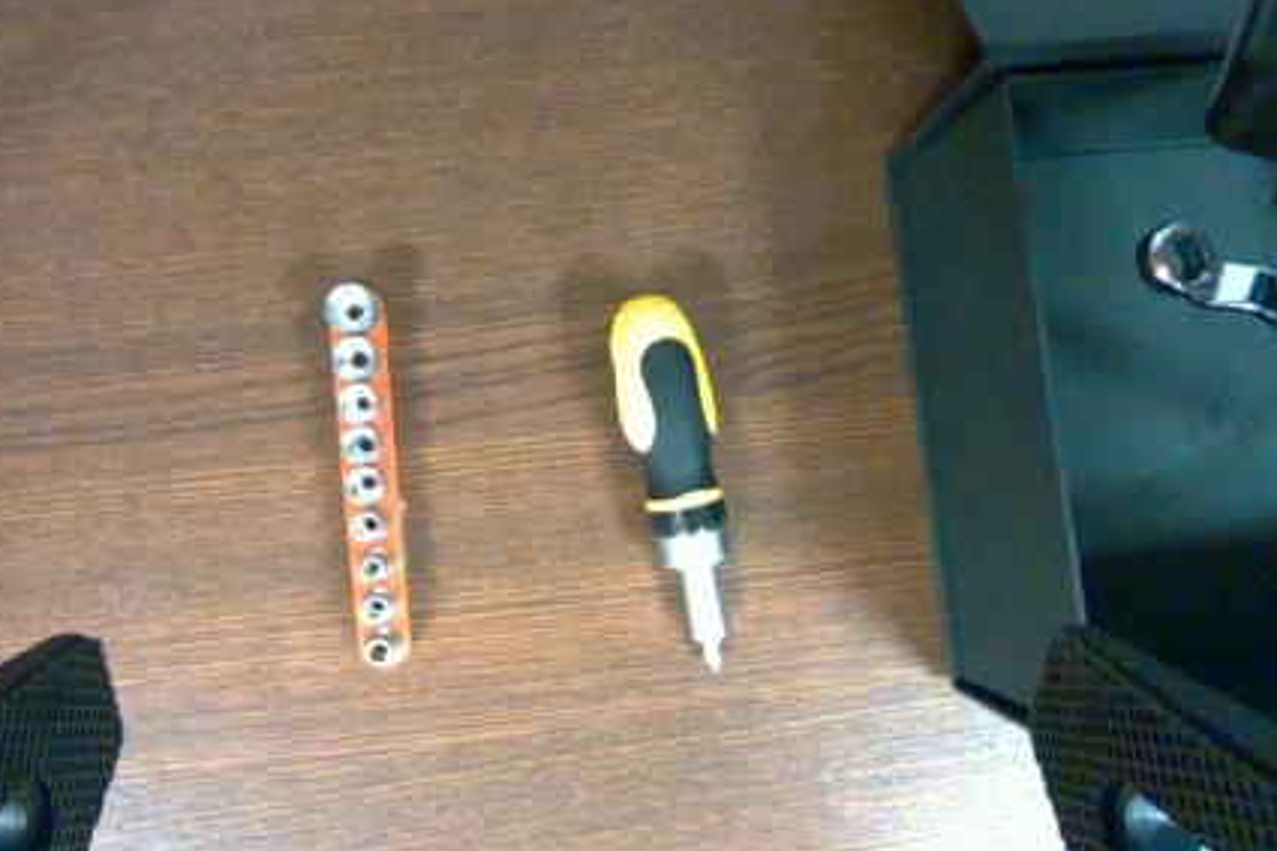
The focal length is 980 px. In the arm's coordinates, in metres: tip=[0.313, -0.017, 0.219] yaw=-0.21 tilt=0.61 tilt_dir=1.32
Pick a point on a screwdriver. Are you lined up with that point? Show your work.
Screwdriver: pixel (662, 386)
Spot straight below the gripper: (561, 549)
Offset right in the picture ~ 0.030 m
Offset up in the picture ~ 0.051 m
Picture right, in the arm's axes = (cos(yaw), sin(yaw)) = (cos(-0.21), sin(-0.21)) = (0.978, -0.208)
Picture up, in the arm's axes = (-sin(yaw), cos(yaw)) = (0.208, 0.978)
Move = offset right * picture right + offset up * picture up = 0.030 * (0.978, -0.208) + 0.051 * (0.208, 0.978) = (0.040, 0.044) m
Target = tip + move = (0.313, -0.017) + (0.040, 0.044) = (0.353, 0.027) m
Length of the move = sqrt(0.040**2 + 0.044**2) = 0.059 m
Lined up (within 0.02 m)? 0.059 >= 0.02, so no
